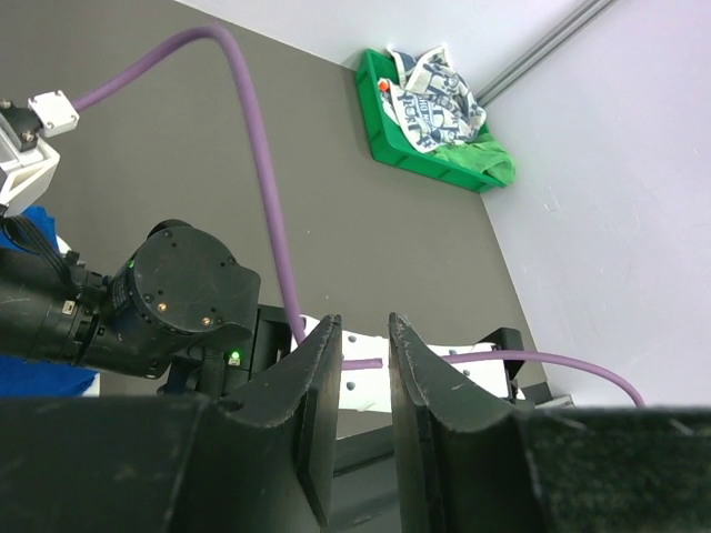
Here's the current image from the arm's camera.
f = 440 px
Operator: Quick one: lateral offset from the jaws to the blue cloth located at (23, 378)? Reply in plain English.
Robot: To be in line with the blue cloth located at (23, 378), the fingertips should slide 27.3 centimeters to the left.
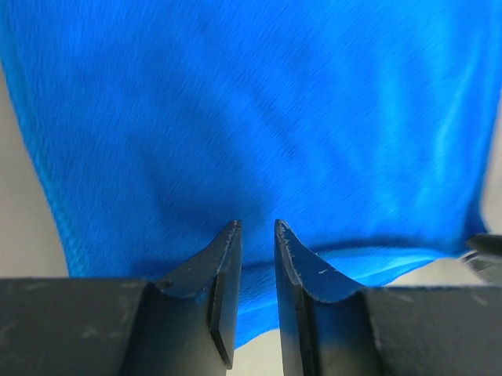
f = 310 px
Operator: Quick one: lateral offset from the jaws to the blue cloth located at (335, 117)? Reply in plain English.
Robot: To be in line with the blue cloth located at (335, 117), the fingertips should slide 4.2 centimeters to the right.
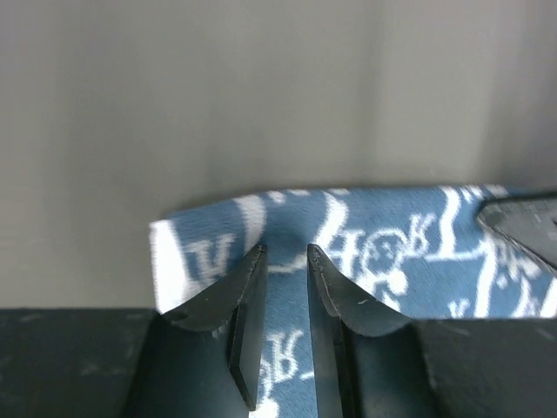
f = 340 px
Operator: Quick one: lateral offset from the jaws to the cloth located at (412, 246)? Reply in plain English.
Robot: To be in line with the cloth located at (412, 246), the fingertips should slide 6.9 centimeters to the right.
